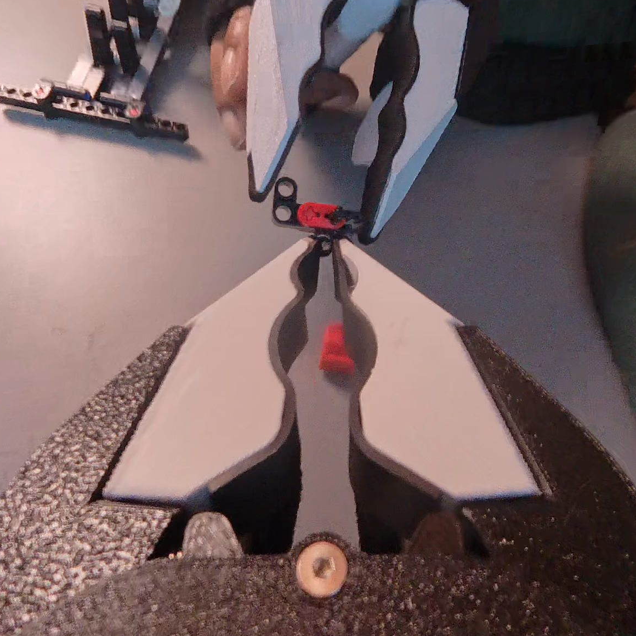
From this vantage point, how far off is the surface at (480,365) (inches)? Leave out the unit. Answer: 3.4
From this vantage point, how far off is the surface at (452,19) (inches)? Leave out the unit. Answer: 6.3
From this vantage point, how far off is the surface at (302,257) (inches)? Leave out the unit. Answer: 4.8
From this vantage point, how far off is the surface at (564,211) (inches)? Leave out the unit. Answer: 10.5
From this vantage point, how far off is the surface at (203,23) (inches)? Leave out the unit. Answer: 11.7
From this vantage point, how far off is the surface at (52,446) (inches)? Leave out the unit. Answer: 3.0
